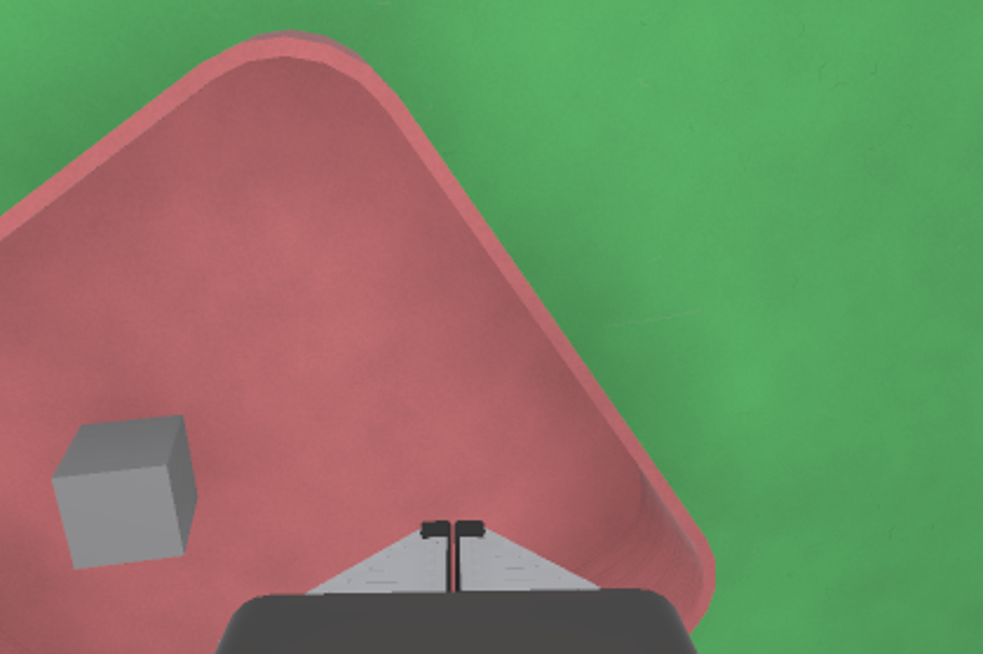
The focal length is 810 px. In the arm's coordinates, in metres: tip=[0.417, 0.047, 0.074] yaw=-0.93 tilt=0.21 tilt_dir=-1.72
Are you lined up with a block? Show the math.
Block: at (127, 491)
Spot straight below the gripper: (418, 402)
Error right in the picture: about -0.068 m
Error up in the picture: about -0.003 m
Picture right, in the arm's axes = (cos(yaw), sin(yaw)) = (cos(-0.93), sin(-0.93)) = (0.598, -0.802)
Picture up, in the arm's axes = (-sin(yaw), cos(yaw)) = (0.802, 0.598)
Move = error right * picture right + error up * picture up = -0.068 * (0.598, -0.802) + (-0.003) * (0.802, 0.598) = (-0.043, 0.053) m
Target = tip + move = (0.417, 0.047) + (-0.043, 0.053) = (0.374, 0.100) m
Length of the move = sqrt((-0.043)^2 + 0.053^2) = 0.068 m
Lined up (within 0.02 m)? 0.068 >= 0.02, so no
